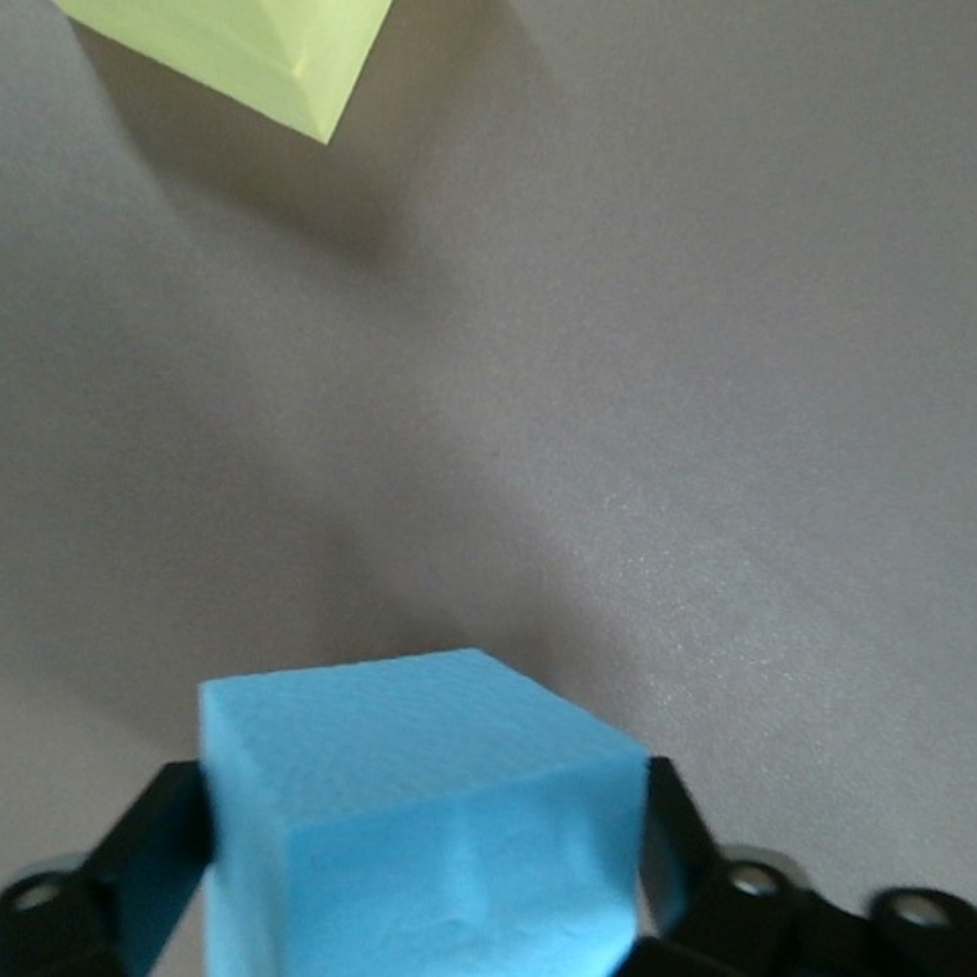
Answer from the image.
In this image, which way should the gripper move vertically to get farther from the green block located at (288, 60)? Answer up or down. Down
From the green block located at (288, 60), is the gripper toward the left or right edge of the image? Right
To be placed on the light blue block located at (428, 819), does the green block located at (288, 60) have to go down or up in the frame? Down
